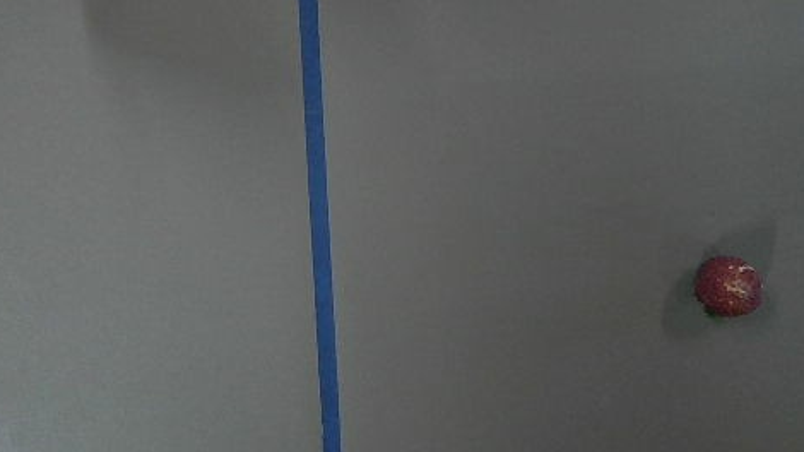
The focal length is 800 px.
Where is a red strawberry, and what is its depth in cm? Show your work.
Location: (729, 285)
Edge pixels: (727, 257), (727, 315)
Size in pixels = 315 - 257 = 58 px
Physical size: about 2.8 cm
Distance = focal length * physical size / size in pixels = 800 * 2.8 / 58 = 38.6 cm
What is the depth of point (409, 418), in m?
0.428
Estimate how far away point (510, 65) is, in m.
0.413
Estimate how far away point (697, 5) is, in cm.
40.9
